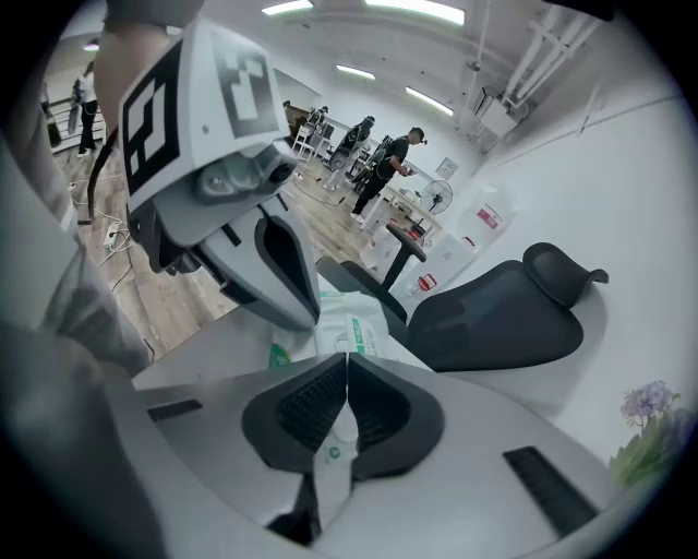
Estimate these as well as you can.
pack position in the image = x=356, y=323
foreground pick, the spot at x=295, y=180 vs the spot at x=385, y=161 = the spot at x=385, y=161
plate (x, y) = plate not visible
viewer distance to the spot at x=302, y=138 = 3.638 meters
